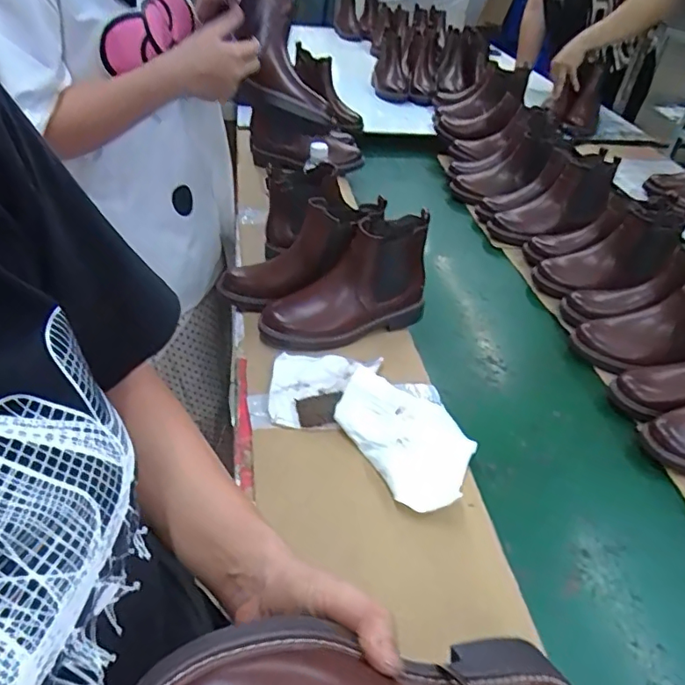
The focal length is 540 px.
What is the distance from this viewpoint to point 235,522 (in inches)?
14.37

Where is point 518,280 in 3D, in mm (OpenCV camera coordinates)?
(334, -117, 1015)

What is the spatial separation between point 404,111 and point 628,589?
1432mm

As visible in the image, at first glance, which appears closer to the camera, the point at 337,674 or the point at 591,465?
the point at 337,674

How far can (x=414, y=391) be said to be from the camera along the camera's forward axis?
720mm

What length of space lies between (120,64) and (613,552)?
86.0cm

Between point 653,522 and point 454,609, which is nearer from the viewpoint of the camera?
point 454,609

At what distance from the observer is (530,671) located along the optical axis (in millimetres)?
312

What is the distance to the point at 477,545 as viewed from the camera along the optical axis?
54.3cm

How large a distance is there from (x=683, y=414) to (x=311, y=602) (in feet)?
2.000

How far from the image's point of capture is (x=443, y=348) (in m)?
0.825

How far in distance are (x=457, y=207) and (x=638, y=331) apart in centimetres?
55.5

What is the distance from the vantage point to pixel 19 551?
0.205m

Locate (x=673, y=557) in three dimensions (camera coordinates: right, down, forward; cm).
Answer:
(36.2, 23.5, 58.7)

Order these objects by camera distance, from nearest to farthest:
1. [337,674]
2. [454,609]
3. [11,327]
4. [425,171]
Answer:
[11,327]
[337,674]
[454,609]
[425,171]

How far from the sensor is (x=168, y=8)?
31.45 inches

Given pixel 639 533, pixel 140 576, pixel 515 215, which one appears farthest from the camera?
pixel 515 215

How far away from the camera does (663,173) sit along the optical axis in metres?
1.273

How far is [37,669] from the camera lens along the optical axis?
0.668ft

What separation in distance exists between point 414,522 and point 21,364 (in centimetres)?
43.7

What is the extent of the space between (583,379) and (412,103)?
3.711 ft

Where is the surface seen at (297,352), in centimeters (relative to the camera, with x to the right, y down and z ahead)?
(-6.3, 1.4, 74.9)

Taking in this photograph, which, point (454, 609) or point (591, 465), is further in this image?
point (591, 465)
